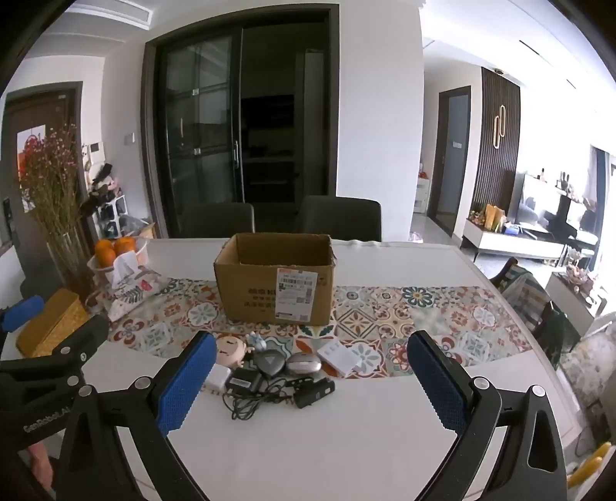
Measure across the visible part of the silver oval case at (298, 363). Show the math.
Real span ≈ 6.2 cm
Edges: (286, 363), (321, 363)
Apparent span = 321 - 286 = 35 px
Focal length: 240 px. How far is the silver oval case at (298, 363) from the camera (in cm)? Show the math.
Depth = focal length * real span / apparent span = 240 * 6.2 / 35 = 42.5 cm
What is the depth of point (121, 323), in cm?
47.1
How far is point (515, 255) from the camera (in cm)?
216.4
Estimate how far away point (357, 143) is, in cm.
145.0
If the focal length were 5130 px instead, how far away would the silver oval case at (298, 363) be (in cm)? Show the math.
Depth = focal length * real span / apparent span = 5130 * 6.2 / 35 = 908.7 cm
